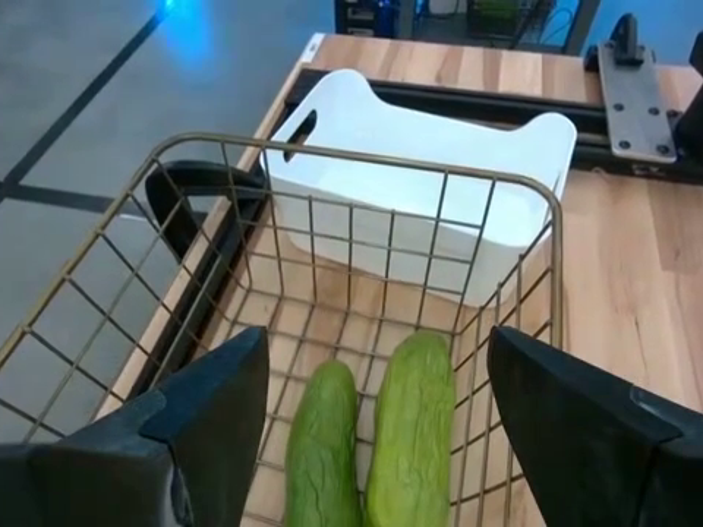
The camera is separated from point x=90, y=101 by seventy-nine inches.
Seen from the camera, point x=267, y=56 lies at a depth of eighty-seven inches.
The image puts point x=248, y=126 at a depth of seventy-four inches.
